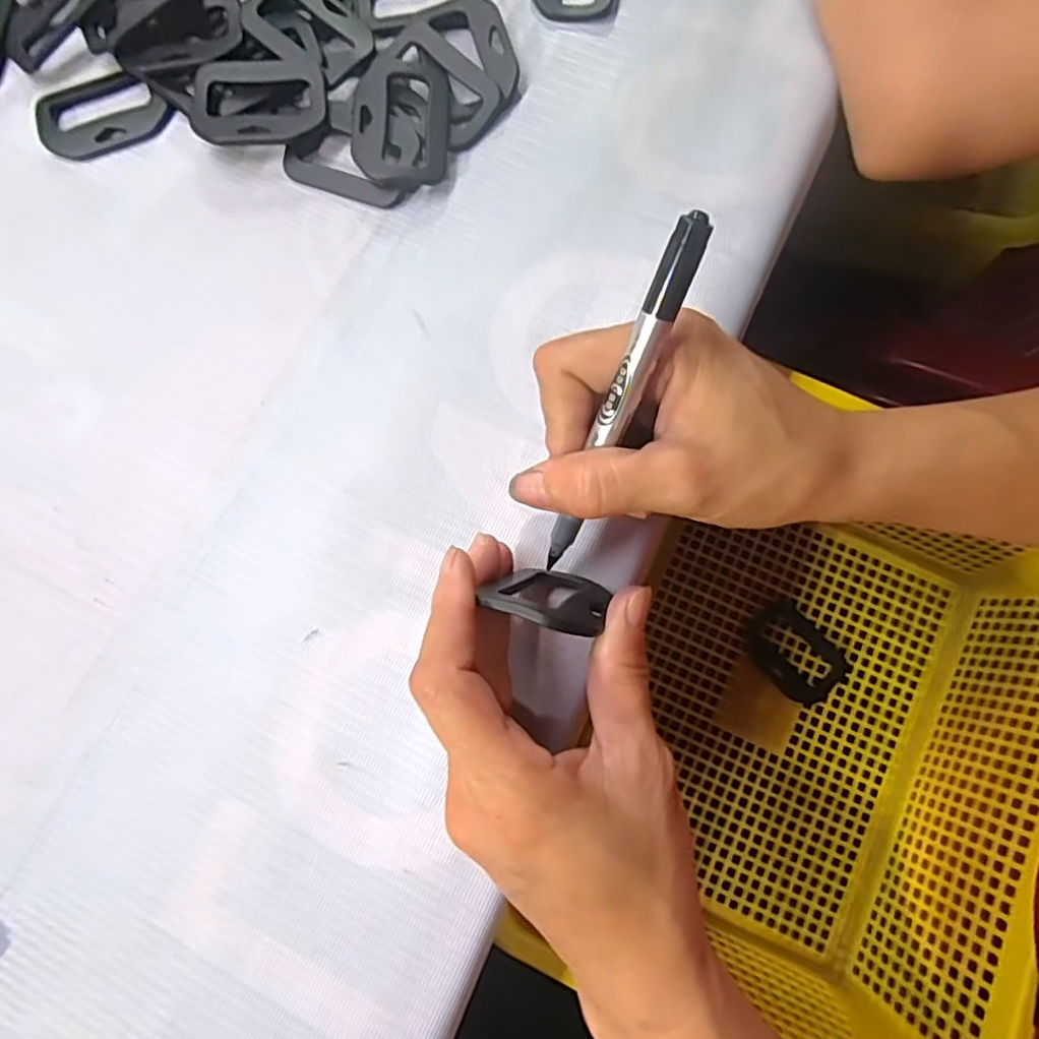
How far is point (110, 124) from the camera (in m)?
0.304
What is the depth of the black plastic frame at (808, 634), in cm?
40.2
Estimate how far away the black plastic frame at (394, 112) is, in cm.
29.4
